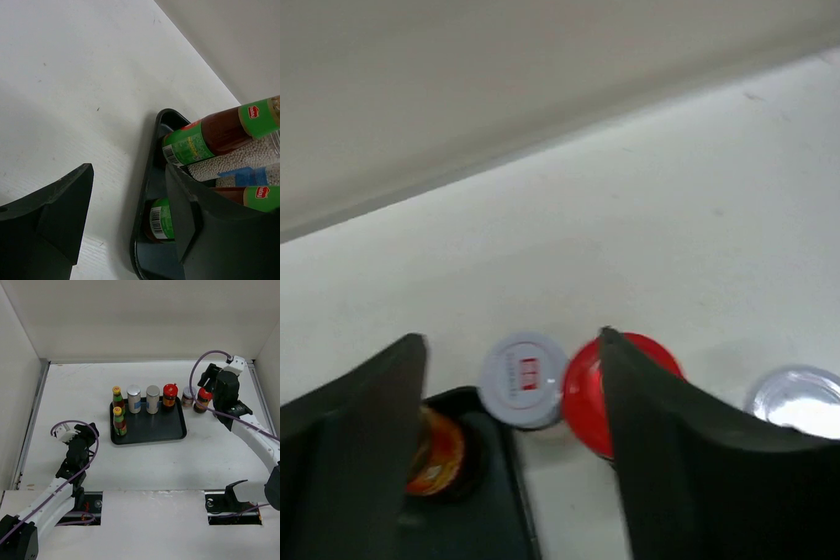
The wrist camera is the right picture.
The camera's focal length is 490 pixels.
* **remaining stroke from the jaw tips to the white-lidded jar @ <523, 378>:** 3 in
